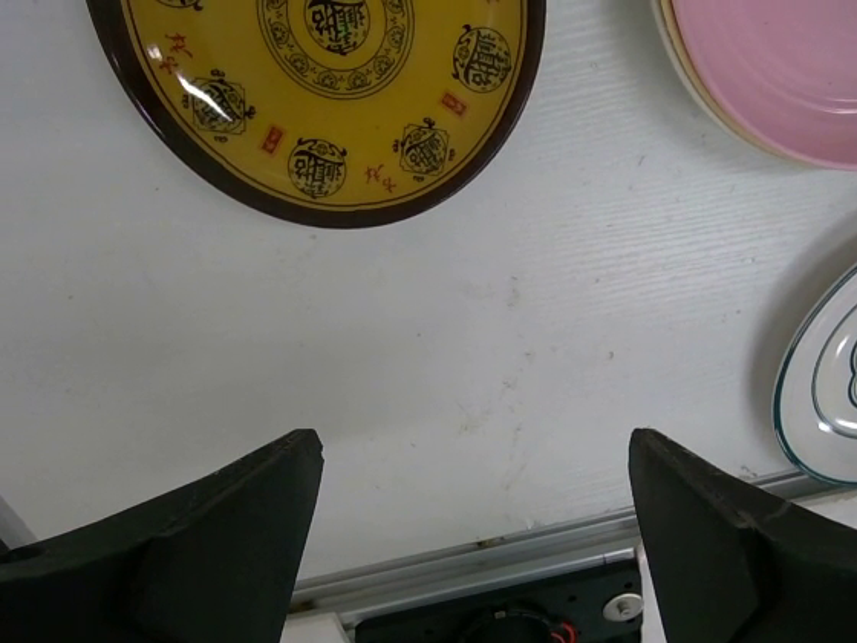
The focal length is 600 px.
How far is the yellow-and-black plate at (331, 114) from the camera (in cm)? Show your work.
Actual size ≈ 13.5 cm
Edges: (143, 114), (519, 114)
Size in the image = 519 − 143 = 376 px
Depth = focal length × actual size ÷ size in the image = 600 × 13.5 ÷ 376 = 21.5 cm
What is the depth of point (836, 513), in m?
0.41
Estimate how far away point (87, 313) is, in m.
0.27
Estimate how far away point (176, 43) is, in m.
0.21
